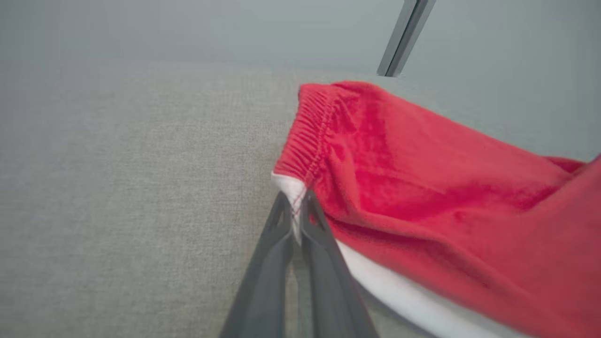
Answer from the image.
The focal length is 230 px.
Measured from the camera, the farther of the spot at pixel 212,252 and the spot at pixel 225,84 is the spot at pixel 225,84.
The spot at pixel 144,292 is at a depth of 10 cm.
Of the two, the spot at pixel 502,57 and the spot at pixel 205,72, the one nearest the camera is the spot at pixel 205,72.
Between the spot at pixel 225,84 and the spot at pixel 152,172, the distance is 12 cm.
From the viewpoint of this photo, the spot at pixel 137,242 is 11 cm away.
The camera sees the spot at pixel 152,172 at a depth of 14 cm.
